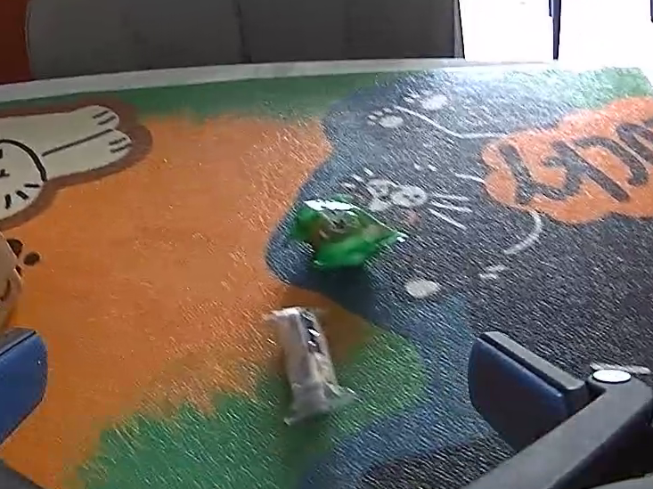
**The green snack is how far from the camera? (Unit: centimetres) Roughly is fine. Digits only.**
33

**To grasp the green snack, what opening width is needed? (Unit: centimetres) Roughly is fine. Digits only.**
3

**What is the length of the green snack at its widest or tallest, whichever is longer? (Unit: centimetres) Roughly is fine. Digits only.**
6

